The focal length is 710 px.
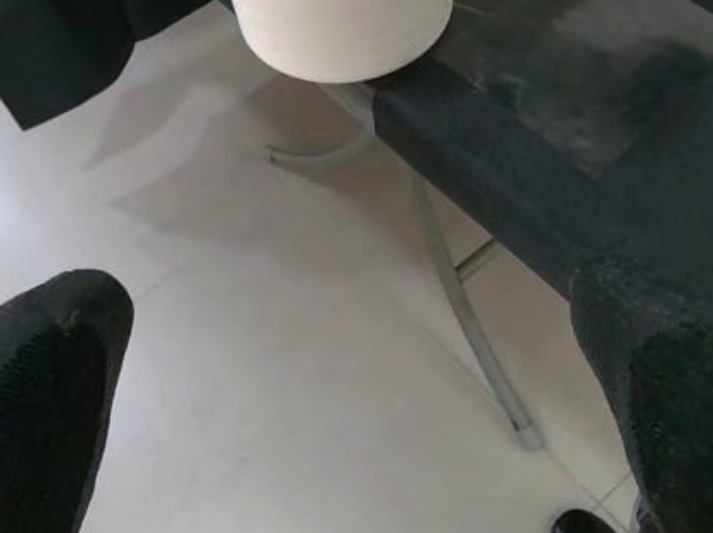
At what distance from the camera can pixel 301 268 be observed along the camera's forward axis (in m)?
0.92

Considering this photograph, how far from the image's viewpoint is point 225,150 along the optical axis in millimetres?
1033

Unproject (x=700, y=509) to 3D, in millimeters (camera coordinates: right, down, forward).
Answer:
(35, 25, 76)

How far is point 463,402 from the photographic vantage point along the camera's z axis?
0.84 metres

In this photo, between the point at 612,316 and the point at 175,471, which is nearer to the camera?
the point at 612,316

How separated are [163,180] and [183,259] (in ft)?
0.48

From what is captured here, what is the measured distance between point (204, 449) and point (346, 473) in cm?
16.8

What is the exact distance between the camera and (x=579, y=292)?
0.322ft

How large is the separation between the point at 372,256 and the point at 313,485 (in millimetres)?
291

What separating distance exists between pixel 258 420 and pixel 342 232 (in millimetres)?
267

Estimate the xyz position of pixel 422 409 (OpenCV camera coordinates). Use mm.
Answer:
(74, 165, 837)

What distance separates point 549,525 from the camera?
78.2 cm

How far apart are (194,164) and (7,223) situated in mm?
290

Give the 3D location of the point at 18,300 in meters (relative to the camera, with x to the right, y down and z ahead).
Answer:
(-0.039, 0.004, 0.080)

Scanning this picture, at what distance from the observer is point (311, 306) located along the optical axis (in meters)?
0.90

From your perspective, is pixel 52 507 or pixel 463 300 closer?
pixel 52 507

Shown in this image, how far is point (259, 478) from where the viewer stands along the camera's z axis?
0.81 m

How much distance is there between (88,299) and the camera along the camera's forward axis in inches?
3.36

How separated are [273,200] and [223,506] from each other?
15.82 inches

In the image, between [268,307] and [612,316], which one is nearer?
[612,316]

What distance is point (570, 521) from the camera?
763mm
